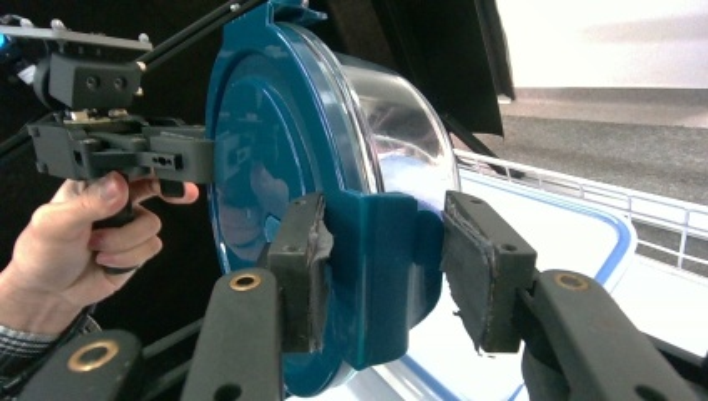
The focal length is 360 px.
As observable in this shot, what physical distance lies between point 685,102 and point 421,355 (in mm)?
1790

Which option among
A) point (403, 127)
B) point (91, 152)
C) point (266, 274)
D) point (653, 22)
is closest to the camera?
point (266, 274)

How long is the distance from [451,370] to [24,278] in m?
0.270

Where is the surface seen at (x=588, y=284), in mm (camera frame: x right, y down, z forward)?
(43, 15, 65)

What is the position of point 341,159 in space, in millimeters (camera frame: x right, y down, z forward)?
(-3, -10, 93)

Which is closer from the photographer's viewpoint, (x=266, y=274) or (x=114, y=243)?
(x=266, y=274)

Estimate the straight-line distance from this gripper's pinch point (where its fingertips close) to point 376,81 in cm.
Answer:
4.8

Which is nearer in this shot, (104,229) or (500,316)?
(500,316)

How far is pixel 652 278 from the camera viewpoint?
211mm

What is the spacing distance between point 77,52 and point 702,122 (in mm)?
1778

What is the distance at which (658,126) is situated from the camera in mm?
1351

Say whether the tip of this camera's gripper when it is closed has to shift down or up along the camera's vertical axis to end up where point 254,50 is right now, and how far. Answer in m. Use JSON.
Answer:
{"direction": "up", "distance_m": 0.064}

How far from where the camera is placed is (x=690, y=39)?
126.0 cm

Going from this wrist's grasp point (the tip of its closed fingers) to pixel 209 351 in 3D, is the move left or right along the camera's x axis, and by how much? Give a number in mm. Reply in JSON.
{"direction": "left", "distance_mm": 29}

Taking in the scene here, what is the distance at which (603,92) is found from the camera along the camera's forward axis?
159.4cm

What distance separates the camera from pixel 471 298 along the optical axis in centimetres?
7.8

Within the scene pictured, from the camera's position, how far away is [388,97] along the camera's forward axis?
0.120 metres

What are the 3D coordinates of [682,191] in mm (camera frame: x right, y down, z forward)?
(1037, -28, 1137)

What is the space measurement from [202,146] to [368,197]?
0.145 metres

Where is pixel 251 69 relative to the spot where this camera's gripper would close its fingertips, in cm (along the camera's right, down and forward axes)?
(-5.2, -6.2, 4.0)

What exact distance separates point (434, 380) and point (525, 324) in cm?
10.4

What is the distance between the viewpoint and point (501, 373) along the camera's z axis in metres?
0.149

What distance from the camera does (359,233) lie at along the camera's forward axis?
8.6cm

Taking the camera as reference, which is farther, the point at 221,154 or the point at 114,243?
the point at 114,243

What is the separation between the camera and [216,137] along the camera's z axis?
205 millimetres

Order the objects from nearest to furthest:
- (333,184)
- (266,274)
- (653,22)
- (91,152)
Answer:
(266,274) < (333,184) < (91,152) < (653,22)

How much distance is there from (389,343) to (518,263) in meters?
0.042
